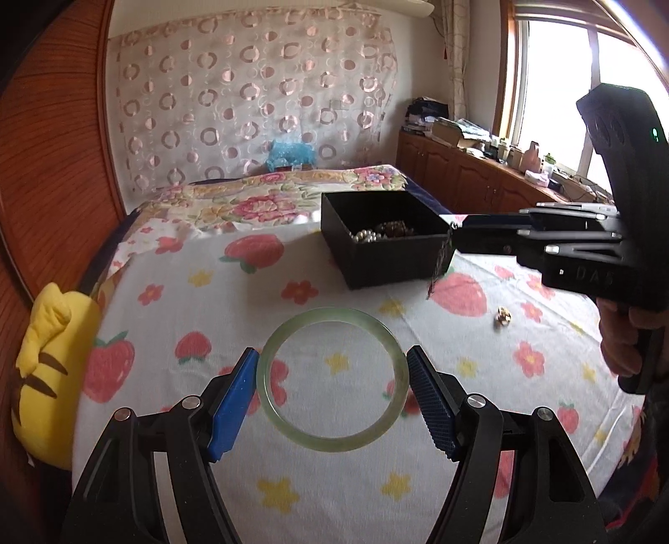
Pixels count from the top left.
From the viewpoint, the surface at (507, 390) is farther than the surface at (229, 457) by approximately 4.2 cm.
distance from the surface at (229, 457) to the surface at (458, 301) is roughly 26.2 cm
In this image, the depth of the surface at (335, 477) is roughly 13.1 cm.
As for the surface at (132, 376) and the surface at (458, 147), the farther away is the surface at (458, 147).
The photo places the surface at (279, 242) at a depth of 32.7 cm.
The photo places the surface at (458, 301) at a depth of 26.0 cm.
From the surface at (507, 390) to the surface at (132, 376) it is 33.2 cm.
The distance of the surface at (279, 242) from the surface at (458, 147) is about 172.0 cm.
